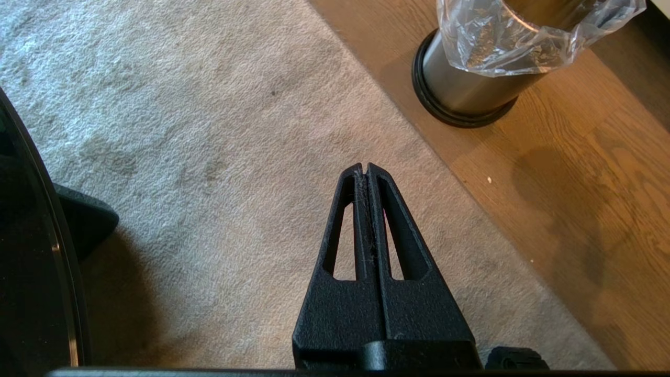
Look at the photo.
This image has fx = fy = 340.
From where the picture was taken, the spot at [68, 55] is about 27.7 inches away.
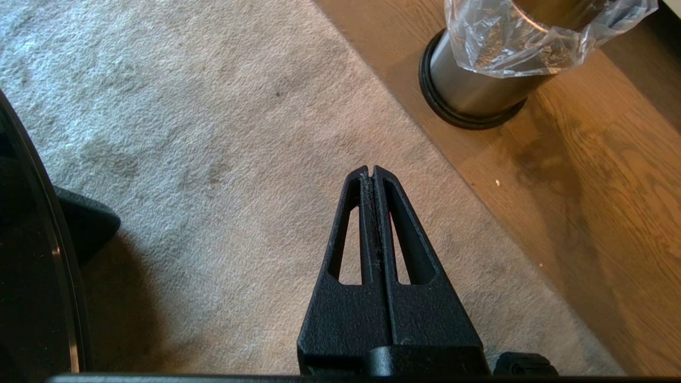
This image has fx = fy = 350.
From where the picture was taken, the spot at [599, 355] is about 26.1 inches away.
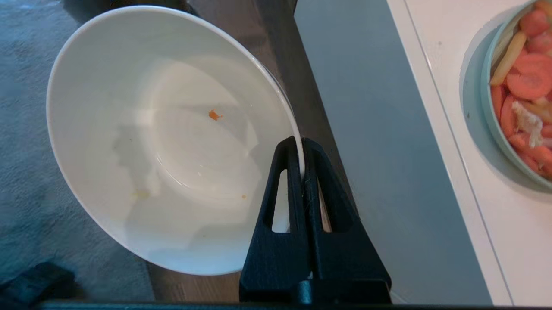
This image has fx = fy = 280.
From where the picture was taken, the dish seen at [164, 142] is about 6.9 inches away.
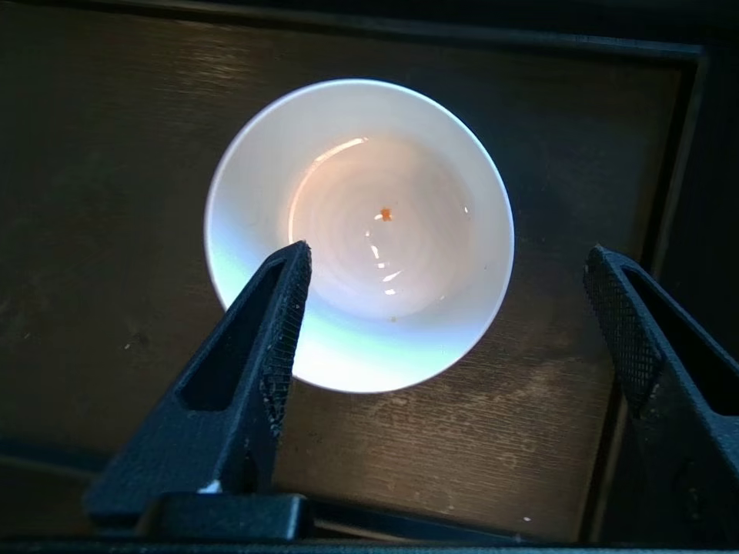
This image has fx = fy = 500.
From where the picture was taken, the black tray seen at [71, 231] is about 11.0 inches away.
